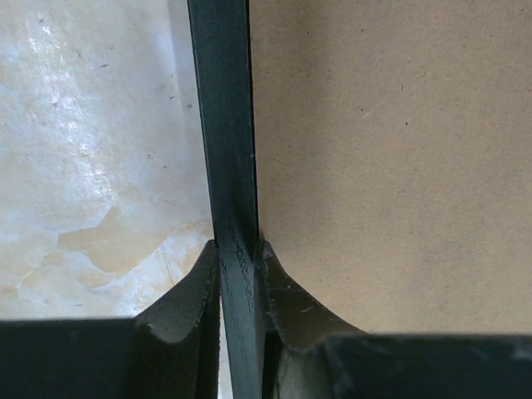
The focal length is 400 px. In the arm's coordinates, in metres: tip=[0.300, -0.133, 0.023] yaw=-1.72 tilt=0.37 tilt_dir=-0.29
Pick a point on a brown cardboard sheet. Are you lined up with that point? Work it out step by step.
Brown cardboard sheet: pixel (441, 84)
Where the gripper would land: (238, 239)
Offset right in the image ≈ 0.064 m
Offset up in the image ≈ 0.061 m
Image right, in the arm's axes = (cos(yaw), sin(yaw)) = (cos(-1.72), sin(-1.72)) = (-0.149, -0.989)
Image up, in the arm's axes = (-sin(yaw), cos(yaw)) = (0.989, -0.149)
Move = offset right × image right + offset up × image up = 0.064 × (-0.149, -0.989) + 0.061 × (0.989, -0.149) = (0.051, -0.072) m
Goal = tip + move = (0.300, -0.133) + (0.051, -0.072) = (0.351, -0.205) m
Distance to move = √(0.051² + (-0.072)²) = 0.088 m
Lined up (within 0.02 m)? 0.088 ≥ 0.02, so no
